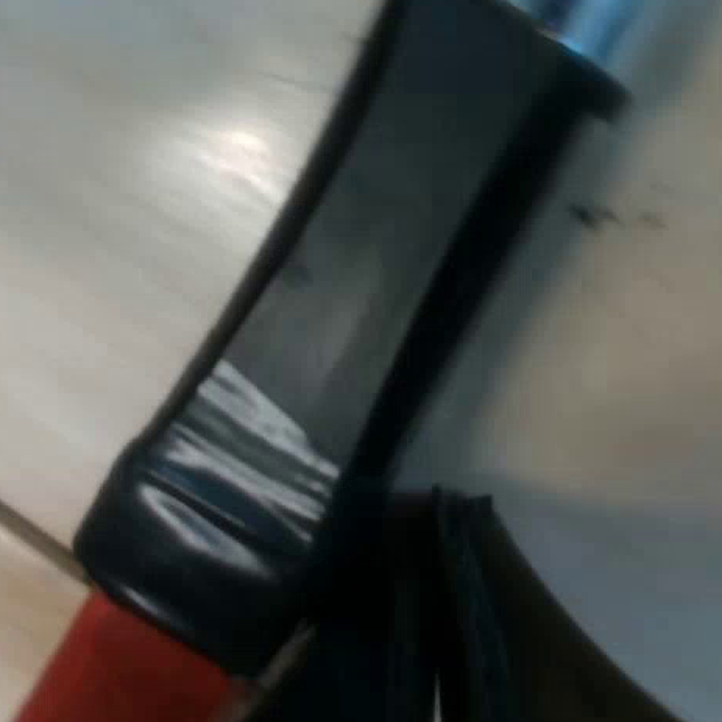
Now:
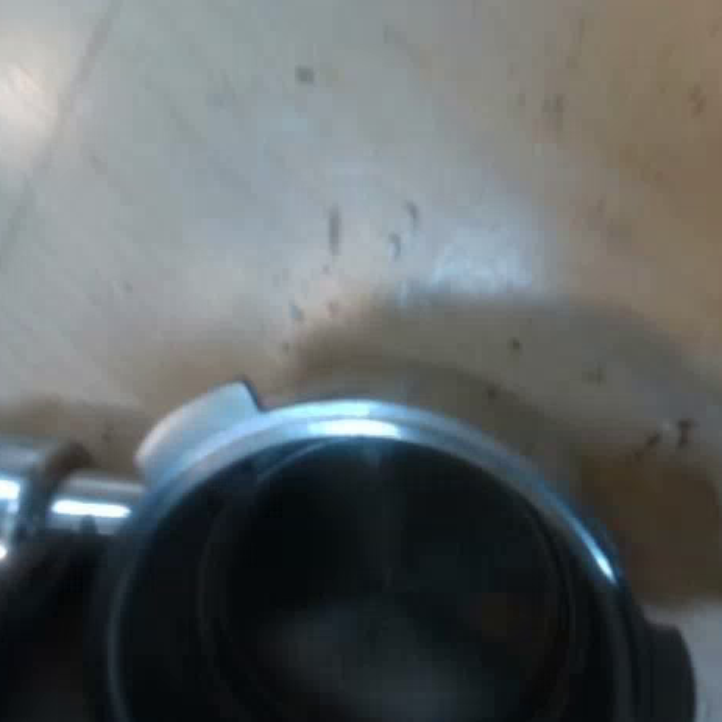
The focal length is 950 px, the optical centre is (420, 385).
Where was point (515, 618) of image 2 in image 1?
out of view
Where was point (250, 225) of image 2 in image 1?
out of view
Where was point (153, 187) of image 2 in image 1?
out of view
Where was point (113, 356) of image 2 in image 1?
out of view
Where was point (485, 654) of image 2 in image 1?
out of view
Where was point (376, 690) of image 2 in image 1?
out of view
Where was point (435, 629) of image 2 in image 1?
out of view
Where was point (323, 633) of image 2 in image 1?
out of view
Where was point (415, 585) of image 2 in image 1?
out of view
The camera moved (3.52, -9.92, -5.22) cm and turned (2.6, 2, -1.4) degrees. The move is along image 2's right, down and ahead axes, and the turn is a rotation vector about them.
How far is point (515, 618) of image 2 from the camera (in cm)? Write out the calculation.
In image 1: out of view, so can't triangulate
Depth by eye ≈ 12.3 cm
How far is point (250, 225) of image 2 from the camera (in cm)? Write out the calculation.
In image 1: out of view, so can't triangulate
Depth by eye ≈ 13.1 cm
